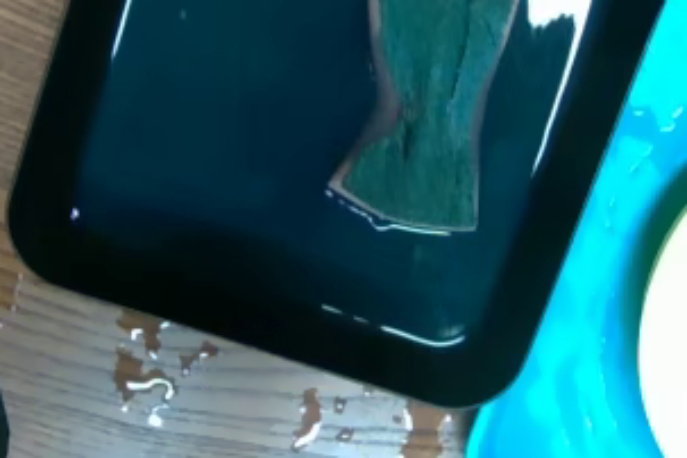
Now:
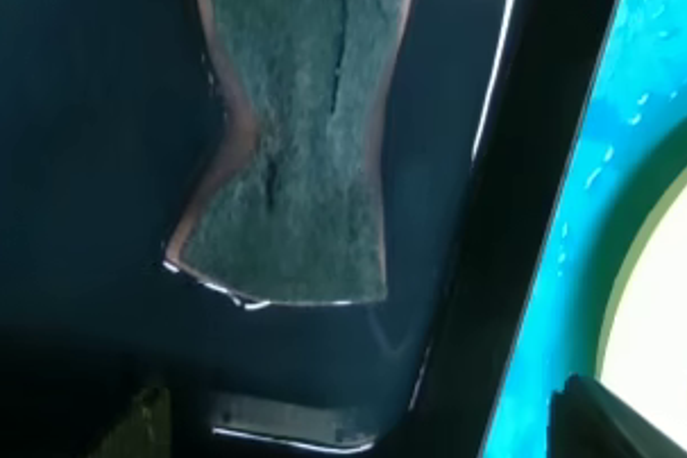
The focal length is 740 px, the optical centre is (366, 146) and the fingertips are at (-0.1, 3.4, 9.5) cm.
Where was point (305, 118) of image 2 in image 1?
[435, 99]
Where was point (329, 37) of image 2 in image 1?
[455, 47]
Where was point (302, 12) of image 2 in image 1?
[439, 29]
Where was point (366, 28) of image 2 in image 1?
[479, 42]
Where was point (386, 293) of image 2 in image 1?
[477, 225]
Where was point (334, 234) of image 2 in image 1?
[445, 179]
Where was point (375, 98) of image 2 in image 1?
[481, 90]
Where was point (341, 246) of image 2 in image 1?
[449, 188]
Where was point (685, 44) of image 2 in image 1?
out of view
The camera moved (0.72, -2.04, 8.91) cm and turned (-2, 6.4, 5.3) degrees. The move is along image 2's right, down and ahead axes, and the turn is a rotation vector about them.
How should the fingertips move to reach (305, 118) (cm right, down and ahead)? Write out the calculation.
In image 1: (435, 99)
Lens distortion: small
With the camera's turn undone = (435, 99) rotated by (2, -6.4, -5.3) degrees = (347, 71)
Shift in y = 71 - 118 = -47 px
Pixels from centre = 71 - 146 = -75 px
Depth = (focal length × move down - pixels from centre × move ahead) / shift = (740 × (-2.04) - (-75) × 8.91) / (-47) = (-1509.6 - (-668.25)) / (-47) = -841.35 / (-47) = 17.9 cm
Right of the camera = (x - centre x) × depth / focal length = (305 - 366) × 17.9 / 740 = -1.5 cm
Down from the camera = (y - centre y) × depth / focal length = (118 - 146) × 17.9 / 740 = -0.7 cm
Offset = (right, down, depth) - fingertips = (-1.5, -0.7, 17.9) - (-0.1, 3.4, 9.5) = (-1.4, -4.1, 8.4) cm
Is that point where the fingertips would close? no
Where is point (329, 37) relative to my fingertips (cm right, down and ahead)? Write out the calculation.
In image 1: (455, 47)
Lens distortion: small
With the camera's turn undone = (455, 47) rotated by (2, -6.4, -5.3) degrees = (362, 17)
Shift in x = 362 - 329 = 33 px
Pixels from centre = 362 - 366 = -4 px
Depth = (focal length × move right - pixels from centre × move ahead) / shift = (740 × 0.72 - (-4) × 8.91) / 33 = (532.8 - (-35.64)) / 33 = 568.44 / 33 = 17.2 cm
Right of the camera = (x - centre x) × depth / focal length = (329 - 366) × 17.2 / 740 = -0.9 cm
Down from the camera = (y - centre y) × depth / focal length = (37 - 146) × 17.2 / 740 = -2.5 cm
Offset = (right, down, depth) - fingertips = (-0.9, -2.5, 17.2) - (-0.1, 3.4, 9.5) = (-0.8, -5.9, 7.7) cm
Is that point where the fingertips would close? no
